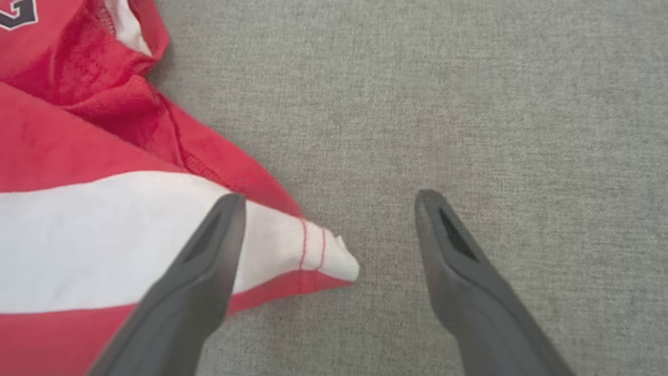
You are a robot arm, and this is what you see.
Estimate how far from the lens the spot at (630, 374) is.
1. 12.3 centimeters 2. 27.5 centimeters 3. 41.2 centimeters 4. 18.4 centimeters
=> 1
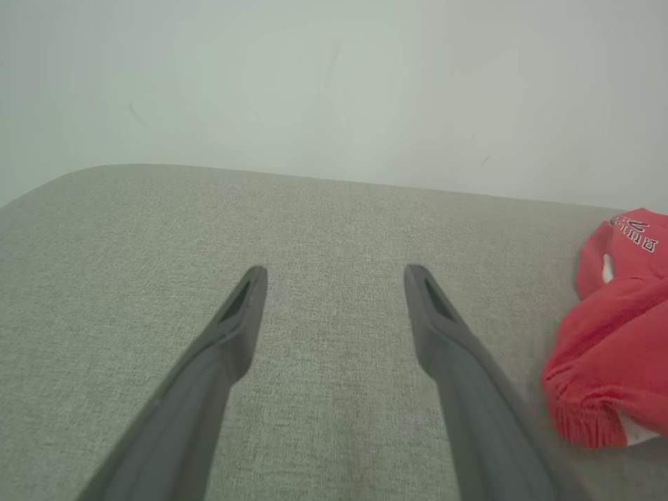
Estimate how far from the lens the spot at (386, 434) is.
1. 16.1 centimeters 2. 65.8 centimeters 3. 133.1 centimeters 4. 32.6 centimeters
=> 1
